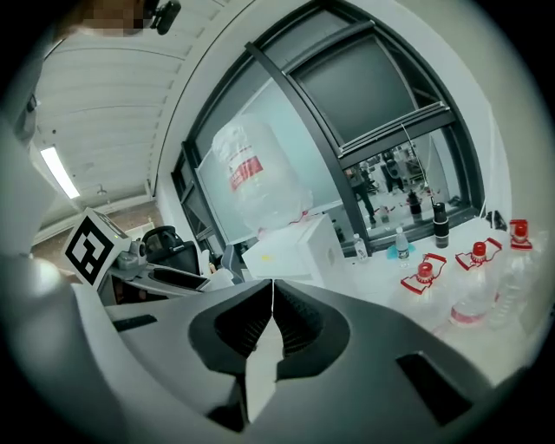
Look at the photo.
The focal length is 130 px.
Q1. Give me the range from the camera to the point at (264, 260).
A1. 43.1 centimeters.

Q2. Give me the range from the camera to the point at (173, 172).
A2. 235.4 centimeters.

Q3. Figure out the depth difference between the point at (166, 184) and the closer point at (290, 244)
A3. 187.9 centimeters.

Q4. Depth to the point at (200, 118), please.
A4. 142.2 centimeters.

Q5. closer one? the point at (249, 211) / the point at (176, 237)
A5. The point at (249, 211).

